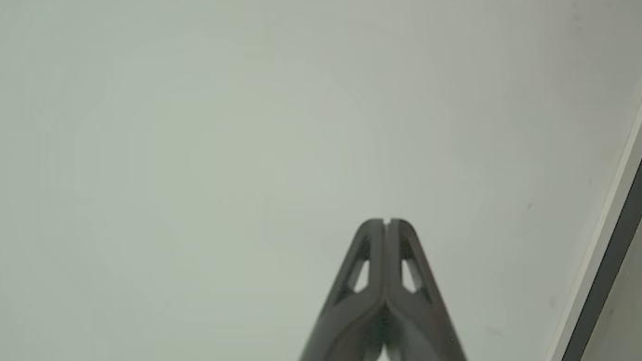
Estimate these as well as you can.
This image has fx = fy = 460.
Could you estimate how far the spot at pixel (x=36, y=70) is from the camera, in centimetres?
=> About 65.0 centimetres.
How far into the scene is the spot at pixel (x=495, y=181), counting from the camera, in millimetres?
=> About 671 millimetres.
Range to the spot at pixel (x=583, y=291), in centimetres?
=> About 74.1 centimetres.
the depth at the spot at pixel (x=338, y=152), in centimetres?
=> About 67.1 centimetres.
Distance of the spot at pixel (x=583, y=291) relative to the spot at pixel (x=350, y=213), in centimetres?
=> About 44.5 centimetres.
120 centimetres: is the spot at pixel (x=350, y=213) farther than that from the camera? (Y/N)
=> N.
